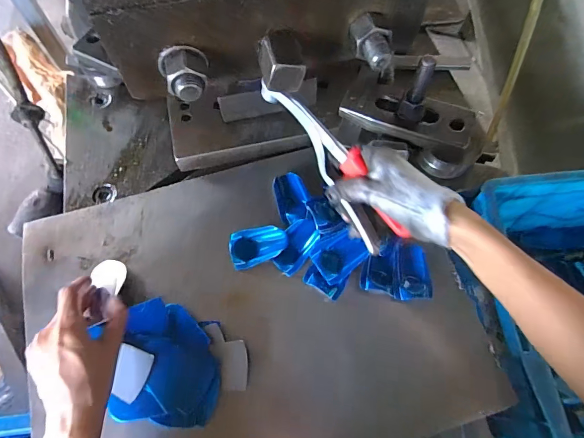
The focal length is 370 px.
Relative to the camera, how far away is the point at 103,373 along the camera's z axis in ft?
1.05

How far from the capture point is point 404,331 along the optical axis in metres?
0.52

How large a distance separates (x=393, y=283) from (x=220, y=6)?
0.32m

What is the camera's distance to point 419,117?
17.49 inches

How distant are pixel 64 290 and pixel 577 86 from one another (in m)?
1.81

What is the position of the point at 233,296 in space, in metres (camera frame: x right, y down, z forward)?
(-0.065, 0.087, 0.415)

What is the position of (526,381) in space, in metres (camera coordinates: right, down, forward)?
(0.242, 0.168, 0.385)

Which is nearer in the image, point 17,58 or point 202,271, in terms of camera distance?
point 202,271

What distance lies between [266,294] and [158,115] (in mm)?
297

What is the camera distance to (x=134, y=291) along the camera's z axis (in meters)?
0.41

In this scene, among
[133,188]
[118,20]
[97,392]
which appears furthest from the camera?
[133,188]

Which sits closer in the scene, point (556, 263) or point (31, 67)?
point (556, 263)

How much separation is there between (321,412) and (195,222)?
25.2cm

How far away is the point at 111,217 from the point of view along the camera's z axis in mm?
457

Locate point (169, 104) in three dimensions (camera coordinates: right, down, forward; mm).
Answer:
(-163, -153, 495)

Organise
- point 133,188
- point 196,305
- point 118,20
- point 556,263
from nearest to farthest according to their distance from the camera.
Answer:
point 118,20
point 196,305
point 133,188
point 556,263

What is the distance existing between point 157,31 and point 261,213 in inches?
9.16

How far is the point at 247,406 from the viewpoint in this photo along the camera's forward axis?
14.70 inches

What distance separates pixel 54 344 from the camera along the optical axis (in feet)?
1.00

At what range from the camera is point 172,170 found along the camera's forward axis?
48.9cm

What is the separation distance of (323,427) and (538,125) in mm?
1611

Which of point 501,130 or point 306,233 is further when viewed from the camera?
point 501,130

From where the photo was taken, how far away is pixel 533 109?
1521mm
